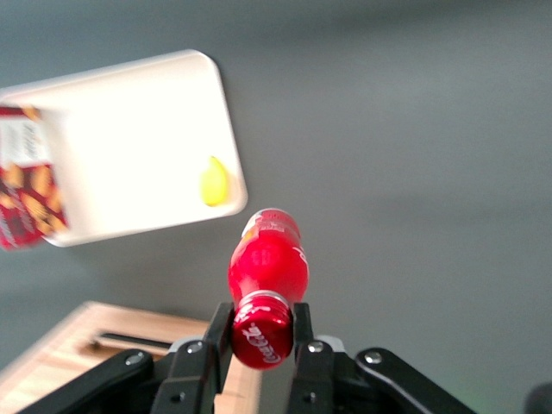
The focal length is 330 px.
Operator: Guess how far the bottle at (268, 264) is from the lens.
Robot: Approx. 175 mm
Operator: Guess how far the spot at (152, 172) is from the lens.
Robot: Approx. 565 mm
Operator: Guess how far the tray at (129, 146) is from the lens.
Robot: Approx. 554 mm
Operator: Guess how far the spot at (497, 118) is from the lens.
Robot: Approx. 544 mm
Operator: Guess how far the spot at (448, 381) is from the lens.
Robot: Approx. 674 mm
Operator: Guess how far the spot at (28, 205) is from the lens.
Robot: Approx. 517 mm
